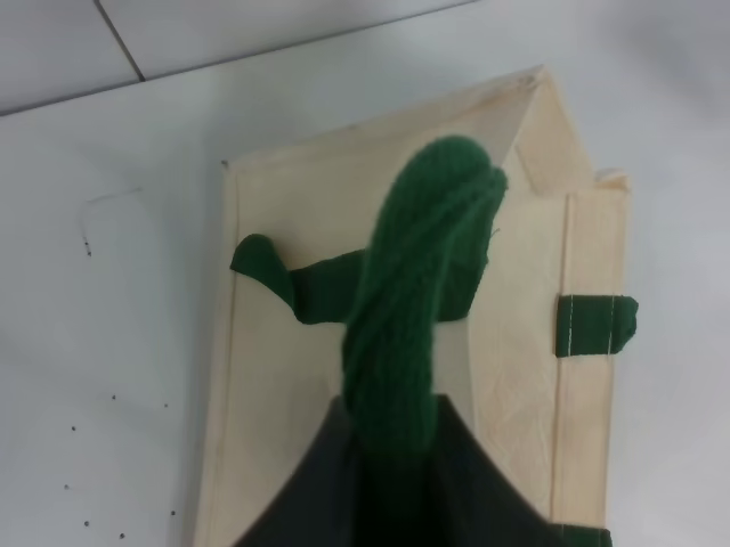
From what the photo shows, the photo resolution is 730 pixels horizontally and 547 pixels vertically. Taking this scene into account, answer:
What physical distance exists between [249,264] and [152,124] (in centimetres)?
13.4

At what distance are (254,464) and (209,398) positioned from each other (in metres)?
0.054

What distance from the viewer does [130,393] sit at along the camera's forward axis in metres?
0.460

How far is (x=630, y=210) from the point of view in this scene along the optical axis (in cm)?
47.3

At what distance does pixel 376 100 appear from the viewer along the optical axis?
49.6cm

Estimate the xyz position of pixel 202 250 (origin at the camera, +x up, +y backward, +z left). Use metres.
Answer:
(0.014, -0.479, 0.111)

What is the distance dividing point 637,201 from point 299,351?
0.249 meters

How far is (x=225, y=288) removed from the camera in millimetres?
467

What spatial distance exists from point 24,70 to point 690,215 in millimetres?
467

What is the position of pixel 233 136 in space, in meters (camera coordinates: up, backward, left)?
(0.095, -0.495, 0.093)

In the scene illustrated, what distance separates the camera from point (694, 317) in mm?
457

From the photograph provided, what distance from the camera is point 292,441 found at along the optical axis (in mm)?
431

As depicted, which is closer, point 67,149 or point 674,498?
point 674,498

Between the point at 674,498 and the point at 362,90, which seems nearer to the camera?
the point at 674,498

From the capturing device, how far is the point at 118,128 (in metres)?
0.498

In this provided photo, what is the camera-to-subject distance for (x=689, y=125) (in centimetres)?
48.4
